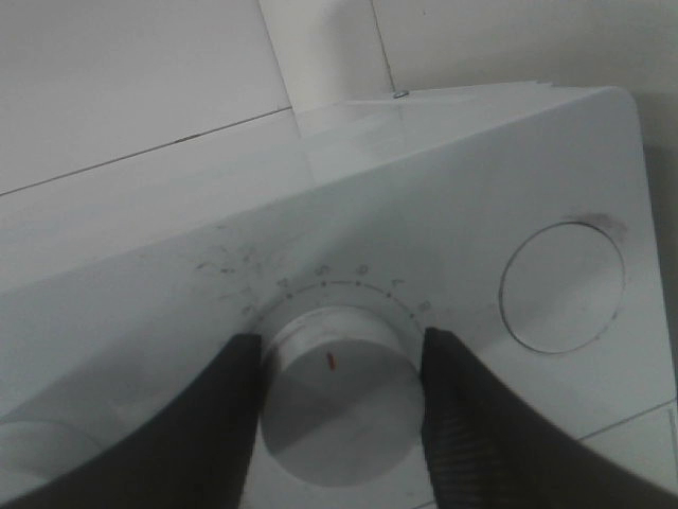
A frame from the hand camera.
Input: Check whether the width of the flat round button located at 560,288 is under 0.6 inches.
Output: nope
